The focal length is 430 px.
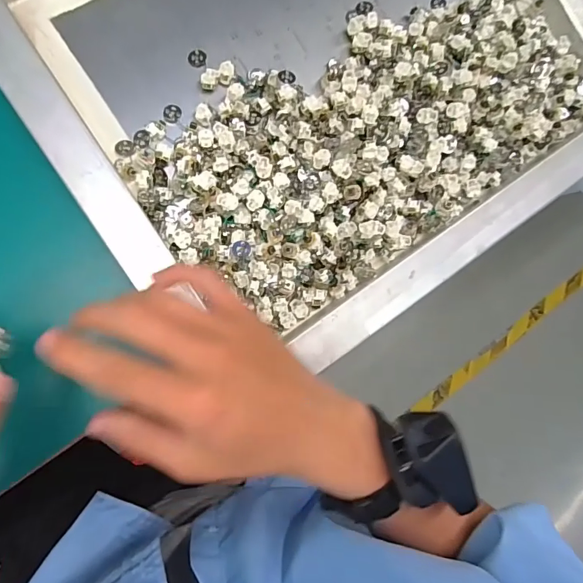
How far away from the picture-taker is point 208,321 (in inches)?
8.83

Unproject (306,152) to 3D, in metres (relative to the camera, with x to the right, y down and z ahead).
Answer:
(0.010, -0.115, 0.351)

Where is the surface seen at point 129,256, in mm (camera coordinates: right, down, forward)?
(-121, -26, 304)

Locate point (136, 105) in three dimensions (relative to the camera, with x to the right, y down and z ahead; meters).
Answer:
(-0.130, -0.155, 0.342)

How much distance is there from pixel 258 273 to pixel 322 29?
0.772 feet

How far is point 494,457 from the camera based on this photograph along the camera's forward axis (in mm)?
2026

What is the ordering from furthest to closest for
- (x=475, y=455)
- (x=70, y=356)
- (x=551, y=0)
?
(x=475, y=455), (x=551, y=0), (x=70, y=356)

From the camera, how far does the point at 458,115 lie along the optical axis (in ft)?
1.25

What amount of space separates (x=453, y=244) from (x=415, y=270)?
0.04m

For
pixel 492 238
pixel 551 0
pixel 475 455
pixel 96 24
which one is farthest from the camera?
pixel 475 455

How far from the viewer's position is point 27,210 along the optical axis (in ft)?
1.16

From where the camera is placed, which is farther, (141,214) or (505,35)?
(505,35)

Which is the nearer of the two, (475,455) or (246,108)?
(246,108)

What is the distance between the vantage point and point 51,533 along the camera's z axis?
45.4 cm

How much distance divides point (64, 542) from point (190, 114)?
0.46 m

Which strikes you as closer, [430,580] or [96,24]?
[430,580]

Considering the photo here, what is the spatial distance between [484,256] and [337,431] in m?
1.30

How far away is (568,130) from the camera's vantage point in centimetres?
43.7

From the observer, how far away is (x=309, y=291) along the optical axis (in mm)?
358

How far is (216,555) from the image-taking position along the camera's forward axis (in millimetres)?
302

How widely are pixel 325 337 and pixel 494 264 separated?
1211 mm

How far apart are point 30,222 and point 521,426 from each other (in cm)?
210.3

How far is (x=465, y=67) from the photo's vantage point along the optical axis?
38.7 centimetres
